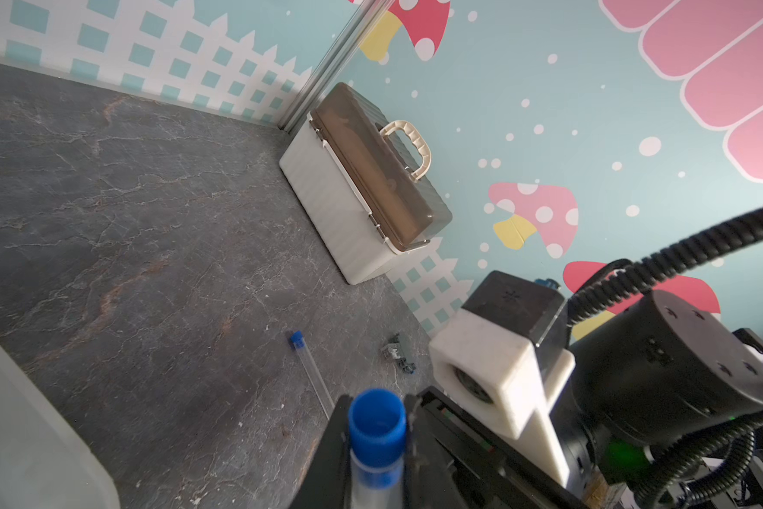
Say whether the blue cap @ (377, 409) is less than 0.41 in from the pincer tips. Nope.
